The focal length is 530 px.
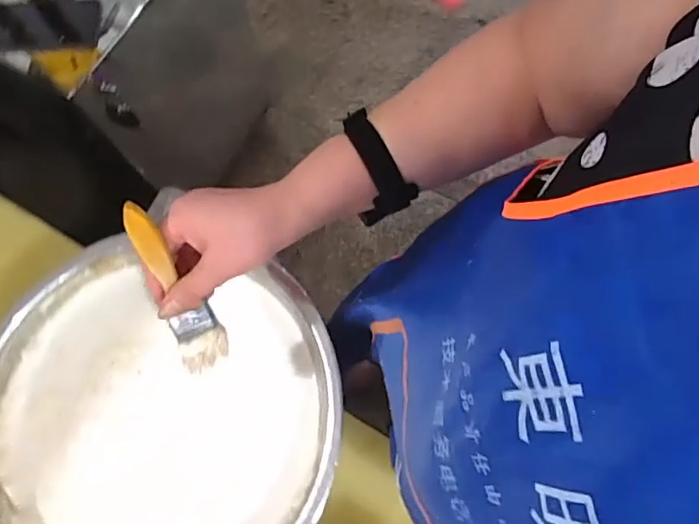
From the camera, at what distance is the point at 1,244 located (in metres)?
0.631

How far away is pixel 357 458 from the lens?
0.572 m

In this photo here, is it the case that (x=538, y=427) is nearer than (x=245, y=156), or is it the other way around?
(x=538, y=427)

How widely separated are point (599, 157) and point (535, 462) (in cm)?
12.6

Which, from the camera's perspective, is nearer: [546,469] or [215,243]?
[546,469]

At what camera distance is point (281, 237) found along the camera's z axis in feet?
1.265

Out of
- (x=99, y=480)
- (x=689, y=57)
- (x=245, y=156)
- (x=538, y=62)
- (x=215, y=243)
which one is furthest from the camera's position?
(x=245, y=156)

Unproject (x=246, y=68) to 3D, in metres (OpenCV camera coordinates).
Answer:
(-0.317, -0.596, 1.571)

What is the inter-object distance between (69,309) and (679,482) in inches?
21.34

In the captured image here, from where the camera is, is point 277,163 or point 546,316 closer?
point 546,316

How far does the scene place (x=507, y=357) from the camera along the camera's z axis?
0.777ft

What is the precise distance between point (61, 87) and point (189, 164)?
770mm

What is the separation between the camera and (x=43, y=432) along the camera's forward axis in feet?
1.793

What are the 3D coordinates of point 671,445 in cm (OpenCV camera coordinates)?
(10.1, 5.6, 17.4)

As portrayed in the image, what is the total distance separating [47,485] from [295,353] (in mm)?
250

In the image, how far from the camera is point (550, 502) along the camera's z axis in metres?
0.223

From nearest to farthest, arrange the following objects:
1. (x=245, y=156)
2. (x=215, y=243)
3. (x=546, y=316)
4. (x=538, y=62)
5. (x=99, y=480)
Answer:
(x=546, y=316) < (x=538, y=62) < (x=215, y=243) < (x=99, y=480) < (x=245, y=156)

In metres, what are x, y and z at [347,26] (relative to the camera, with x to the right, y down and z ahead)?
(-0.009, -0.758, 1.633)

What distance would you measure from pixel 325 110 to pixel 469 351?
53.85 inches

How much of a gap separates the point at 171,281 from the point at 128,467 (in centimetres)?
22.9

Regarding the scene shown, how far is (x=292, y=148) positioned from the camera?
4.896 ft

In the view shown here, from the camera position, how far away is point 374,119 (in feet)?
1.240

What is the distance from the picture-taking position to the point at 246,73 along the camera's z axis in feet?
5.174
